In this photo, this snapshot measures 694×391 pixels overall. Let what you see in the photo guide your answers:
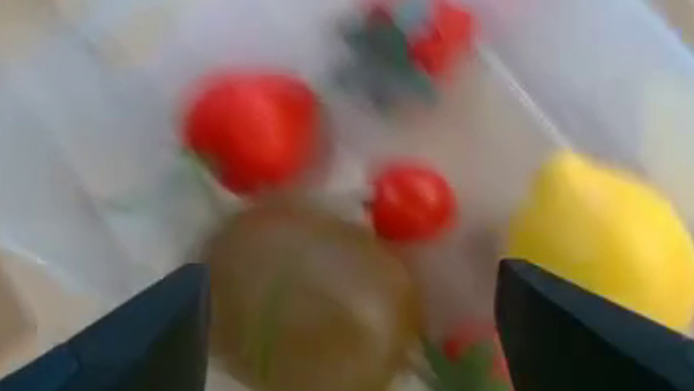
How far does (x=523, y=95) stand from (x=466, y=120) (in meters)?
0.02

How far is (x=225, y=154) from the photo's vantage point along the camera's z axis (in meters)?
0.18

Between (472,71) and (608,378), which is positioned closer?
(608,378)

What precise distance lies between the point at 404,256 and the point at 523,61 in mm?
71

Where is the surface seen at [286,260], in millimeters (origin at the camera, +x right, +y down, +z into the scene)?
(-16, 17, 166)

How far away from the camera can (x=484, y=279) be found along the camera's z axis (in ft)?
0.66

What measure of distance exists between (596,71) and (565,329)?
0.439ft

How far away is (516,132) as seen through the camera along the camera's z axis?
0.20 m

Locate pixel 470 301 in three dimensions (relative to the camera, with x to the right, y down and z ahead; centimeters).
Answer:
(3.8, 3.2, 20.1)

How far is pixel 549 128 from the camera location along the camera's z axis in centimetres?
20.1

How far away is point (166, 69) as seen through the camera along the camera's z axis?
0.22 metres

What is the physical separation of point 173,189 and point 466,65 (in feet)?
0.35

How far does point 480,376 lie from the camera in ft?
0.64

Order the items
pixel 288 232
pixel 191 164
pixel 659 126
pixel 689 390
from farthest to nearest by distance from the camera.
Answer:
pixel 191 164
pixel 659 126
pixel 288 232
pixel 689 390

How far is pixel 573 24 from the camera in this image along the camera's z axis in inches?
7.93

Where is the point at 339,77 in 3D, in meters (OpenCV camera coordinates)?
(-0.003, -0.039, 0.213)

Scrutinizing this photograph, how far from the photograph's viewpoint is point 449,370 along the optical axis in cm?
19.9

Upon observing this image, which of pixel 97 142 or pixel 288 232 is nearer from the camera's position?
pixel 288 232

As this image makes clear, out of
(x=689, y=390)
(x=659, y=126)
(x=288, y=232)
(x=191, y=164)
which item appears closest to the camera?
(x=689, y=390)

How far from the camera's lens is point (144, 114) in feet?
0.73

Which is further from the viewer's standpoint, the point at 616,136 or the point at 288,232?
the point at 616,136

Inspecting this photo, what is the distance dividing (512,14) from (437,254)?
3.12 inches

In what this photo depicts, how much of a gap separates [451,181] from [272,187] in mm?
57
